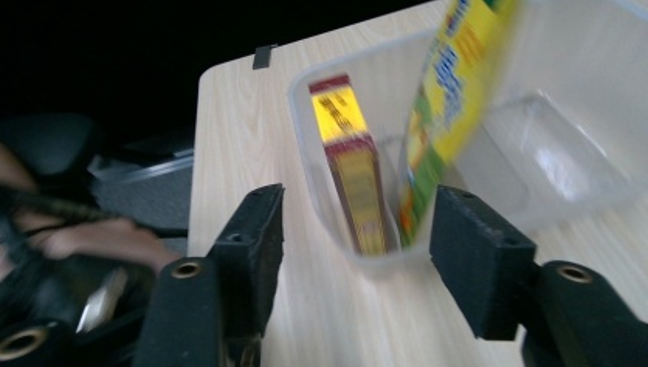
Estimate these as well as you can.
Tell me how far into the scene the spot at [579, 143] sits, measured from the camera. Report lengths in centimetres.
27.5 centimetres
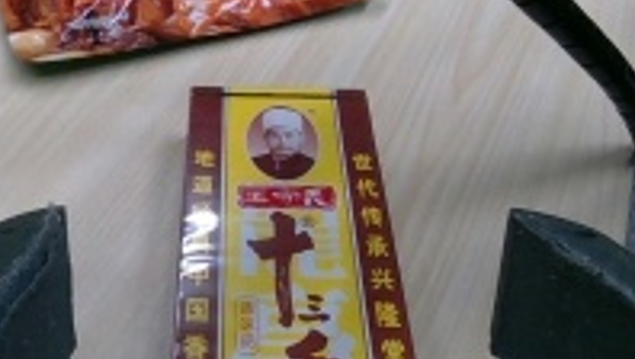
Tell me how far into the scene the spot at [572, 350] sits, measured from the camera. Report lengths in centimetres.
9.0 centimetres
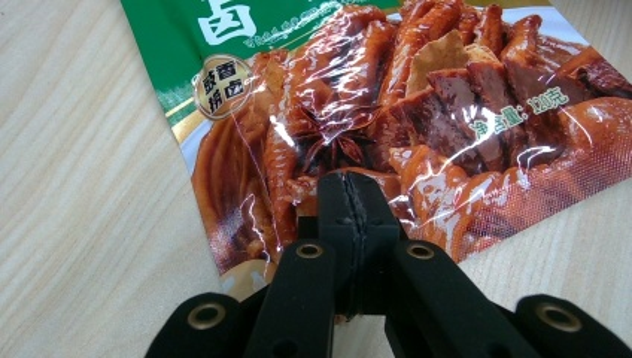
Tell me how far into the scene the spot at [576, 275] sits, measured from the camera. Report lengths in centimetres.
10.6 centimetres
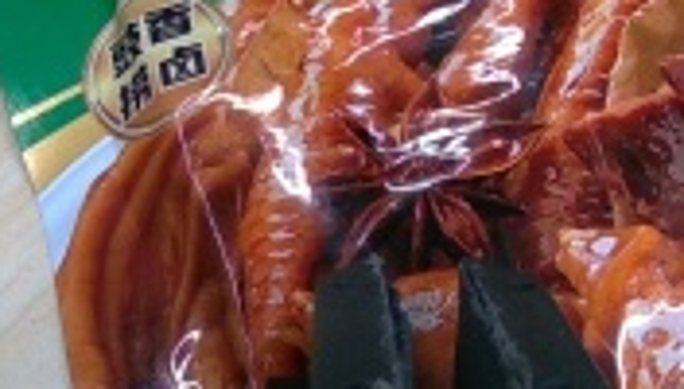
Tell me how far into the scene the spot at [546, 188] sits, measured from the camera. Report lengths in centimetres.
11.5 centimetres
